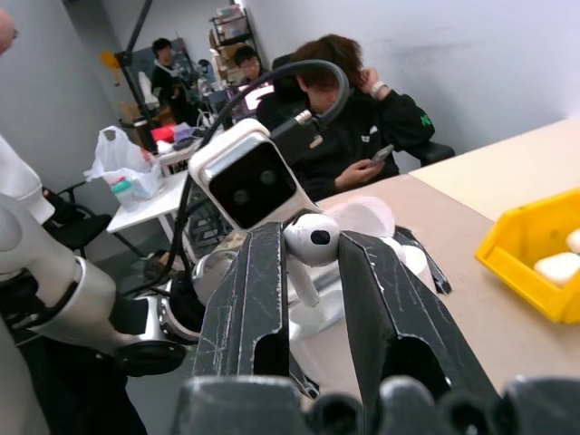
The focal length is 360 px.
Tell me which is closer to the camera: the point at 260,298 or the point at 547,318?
the point at 260,298

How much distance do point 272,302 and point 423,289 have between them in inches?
1.16

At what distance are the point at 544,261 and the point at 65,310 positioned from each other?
1.487 feet

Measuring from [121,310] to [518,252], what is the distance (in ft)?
1.387

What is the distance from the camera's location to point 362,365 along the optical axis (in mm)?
75

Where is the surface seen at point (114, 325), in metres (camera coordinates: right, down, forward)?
(-0.155, 0.099, 0.323)

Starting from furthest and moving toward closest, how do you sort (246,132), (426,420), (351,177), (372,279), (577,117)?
(351,177) > (577,117) > (246,132) > (372,279) > (426,420)

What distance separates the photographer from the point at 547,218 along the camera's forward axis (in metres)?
0.389

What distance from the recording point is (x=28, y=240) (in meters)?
0.254

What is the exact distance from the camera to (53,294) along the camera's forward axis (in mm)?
272

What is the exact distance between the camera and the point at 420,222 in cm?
55.8

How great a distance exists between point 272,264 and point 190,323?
11.71 inches

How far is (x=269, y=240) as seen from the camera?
8.3cm

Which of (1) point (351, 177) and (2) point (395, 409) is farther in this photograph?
(1) point (351, 177)

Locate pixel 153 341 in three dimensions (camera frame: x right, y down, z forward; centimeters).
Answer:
(-12.5, 11.9, 33.9)

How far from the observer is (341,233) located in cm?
9.6

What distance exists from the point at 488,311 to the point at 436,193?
308 mm

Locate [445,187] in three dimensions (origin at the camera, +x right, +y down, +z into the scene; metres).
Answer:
(0.289, -0.053, 0.642)

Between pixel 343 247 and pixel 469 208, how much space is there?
53.6 cm

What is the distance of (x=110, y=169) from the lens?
61.27 inches

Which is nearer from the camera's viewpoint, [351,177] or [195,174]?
[195,174]

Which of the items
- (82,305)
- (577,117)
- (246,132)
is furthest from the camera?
(577,117)

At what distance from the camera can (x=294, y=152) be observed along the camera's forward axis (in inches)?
7.98
